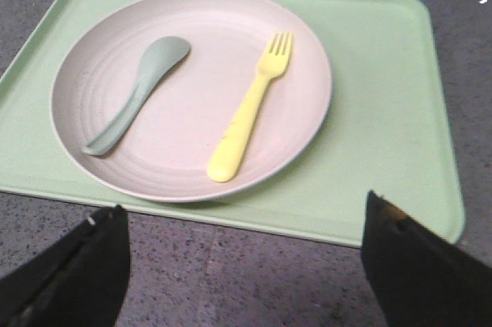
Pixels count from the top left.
On a centred gripper, which side is a bumper pad against the tray at (382,140) least needed, left or right?
left
Within the frame, could more equal-width items be lined up side by side to the right of the tray at (382,140) than to its left?
no
